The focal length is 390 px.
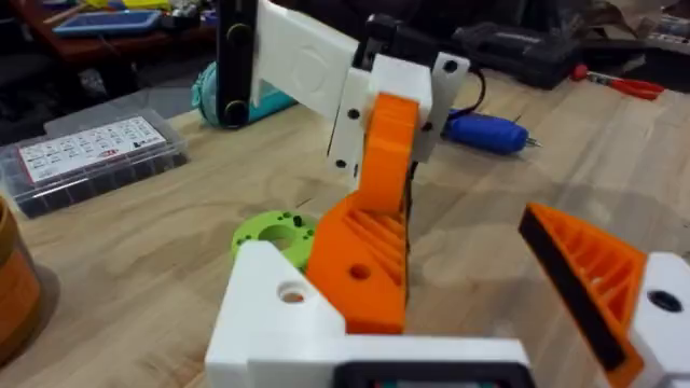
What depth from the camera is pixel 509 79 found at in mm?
796

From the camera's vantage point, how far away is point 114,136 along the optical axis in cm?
51.3

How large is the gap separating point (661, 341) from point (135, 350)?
337 mm

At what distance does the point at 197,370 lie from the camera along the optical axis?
30.1cm

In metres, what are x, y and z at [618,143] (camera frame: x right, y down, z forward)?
(0.415, -0.081, 0.590)

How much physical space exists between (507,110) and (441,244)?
1.241 ft

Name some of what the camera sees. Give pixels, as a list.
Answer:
- holder (278, 314)
- bright green ring disc (275, 229)

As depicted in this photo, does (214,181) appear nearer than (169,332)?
No

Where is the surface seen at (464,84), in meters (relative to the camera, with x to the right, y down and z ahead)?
(0.239, -0.222, 0.770)

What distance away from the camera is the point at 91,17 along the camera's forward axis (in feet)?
4.544

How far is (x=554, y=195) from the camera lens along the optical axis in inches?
19.06

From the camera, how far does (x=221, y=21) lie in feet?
0.930

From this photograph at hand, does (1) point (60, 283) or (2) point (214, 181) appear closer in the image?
(1) point (60, 283)

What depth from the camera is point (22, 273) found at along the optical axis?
0.301m

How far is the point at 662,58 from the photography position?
0.965 m

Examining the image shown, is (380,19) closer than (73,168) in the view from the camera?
Yes

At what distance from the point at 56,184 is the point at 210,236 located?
191 millimetres

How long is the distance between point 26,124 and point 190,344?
2.862m
